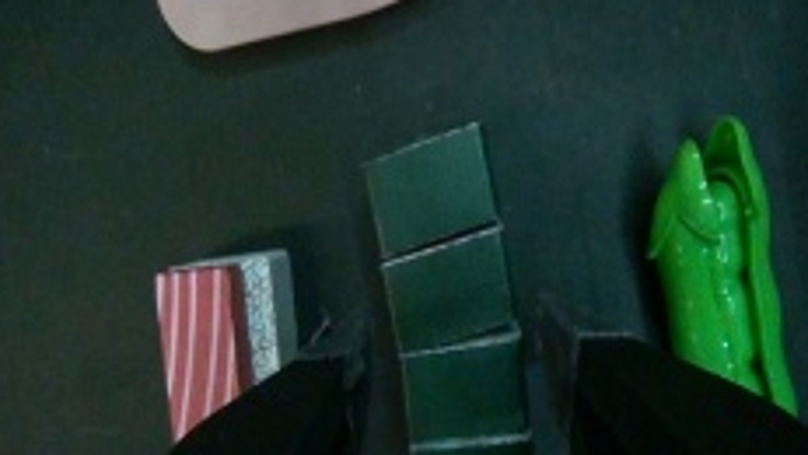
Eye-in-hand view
Query: If the robot clears objects from left to right in the image, which does it pick first, the bright green pod at x=718, y=257 or the green roll at x=445, y=327?
Result: The green roll
Query: Picture this frame reflected across its horizontal center line. On which side of the bright green pod at x=718, y=257, left or right, does the green roll at x=445, y=327 land?
Result: Left
Query: A graduated filter darkens the photo progressively toward its top edge. Which of the bright green pod at x=718, y=257 or the green roll at x=445, y=327 gets darkened more?
Result: The bright green pod
